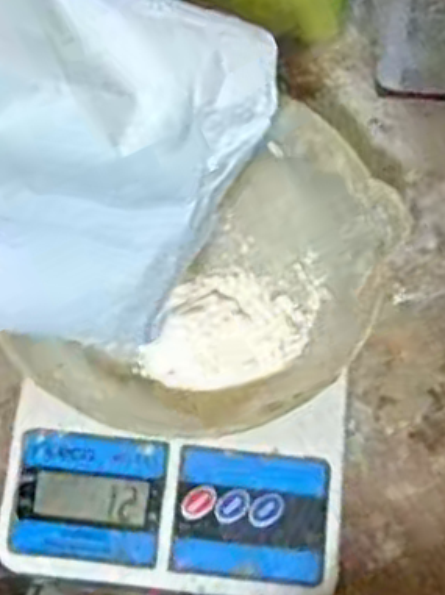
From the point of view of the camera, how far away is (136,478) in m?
0.468

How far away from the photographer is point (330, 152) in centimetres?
46.9

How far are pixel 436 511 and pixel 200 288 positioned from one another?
0.148 m

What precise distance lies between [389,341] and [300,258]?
2.61 inches

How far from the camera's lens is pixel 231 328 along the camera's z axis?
0.472 m

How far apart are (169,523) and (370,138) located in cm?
23.3

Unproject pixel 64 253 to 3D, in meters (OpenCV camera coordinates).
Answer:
(-0.051, -0.014, 0.326)

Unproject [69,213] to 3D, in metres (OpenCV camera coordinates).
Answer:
(-0.048, -0.027, 0.315)

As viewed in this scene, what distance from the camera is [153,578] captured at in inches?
18.08

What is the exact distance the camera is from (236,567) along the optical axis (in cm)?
45.8

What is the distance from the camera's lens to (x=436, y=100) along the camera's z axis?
0.555 metres

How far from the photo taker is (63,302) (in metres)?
0.339

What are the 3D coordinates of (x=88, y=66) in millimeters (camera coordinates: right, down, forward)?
(-39, -68, 293)

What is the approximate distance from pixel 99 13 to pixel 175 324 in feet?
0.648

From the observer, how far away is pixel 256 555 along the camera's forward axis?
0.458 meters

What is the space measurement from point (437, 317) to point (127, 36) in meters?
0.267

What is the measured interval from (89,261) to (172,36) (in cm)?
7.7

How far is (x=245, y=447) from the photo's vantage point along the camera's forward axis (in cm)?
46.7

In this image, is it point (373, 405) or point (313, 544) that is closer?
point (313, 544)
